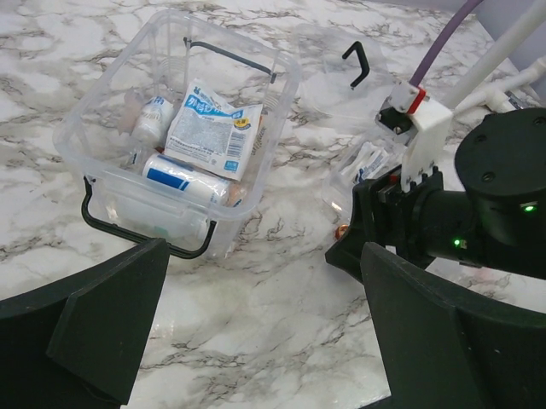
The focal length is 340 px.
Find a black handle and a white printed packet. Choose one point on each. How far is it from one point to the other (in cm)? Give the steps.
Black handle: at (95, 223), depth: about 27.6 cm
White printed packet: at (211, 135), depth: about 37.2 cm
Offset in the image plane: about 12.2 cm
Depth offset = 37.2 - 27.6 = 9.6 cm
Distance = sqrt(offset in the image plane^2 + depth offset^2) = sqrt(12.2^2 + 9.6^2) = 15.5 cm
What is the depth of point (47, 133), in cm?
38.0
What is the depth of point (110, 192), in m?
0.280
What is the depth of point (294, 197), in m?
0.431
